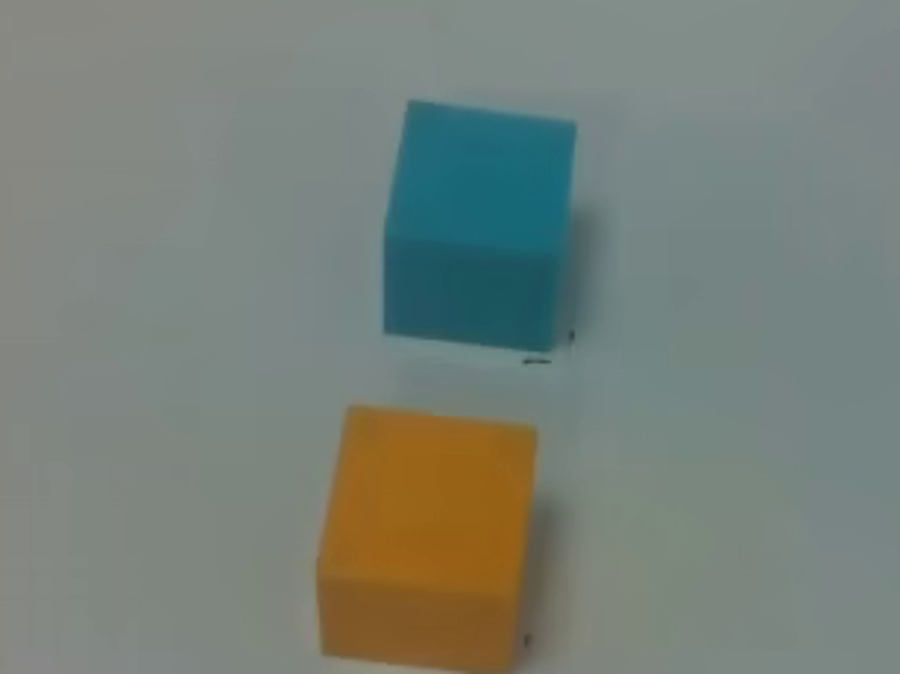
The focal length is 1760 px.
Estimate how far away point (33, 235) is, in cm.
43.4
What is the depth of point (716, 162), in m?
0.462
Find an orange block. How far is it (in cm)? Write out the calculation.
Location: (435, 490)
Edges: (409, 664), (439, 417)
Size in pixels = √((439 − 409)² + (664 − 417)²) = 249 px
Physical size ≈ 5.2 cm
Distance = focal length × physical size ÷ size in pixels = 1760 × 5.2 ÷ 249 = 36.8 cm
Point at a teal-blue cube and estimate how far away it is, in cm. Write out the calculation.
Location: (479, 183)
Edges: (463, 342), (492, 112)
Size in pixels = √((492 − 463)² + (342 − 112)²) = 232 px
Physical size ≈ 5.4 cm
Distance = focal length × physical size ÷ size in pixels = 1760 × 5.4 ÷ 232 = 41.0 cm
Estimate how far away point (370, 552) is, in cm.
34.8
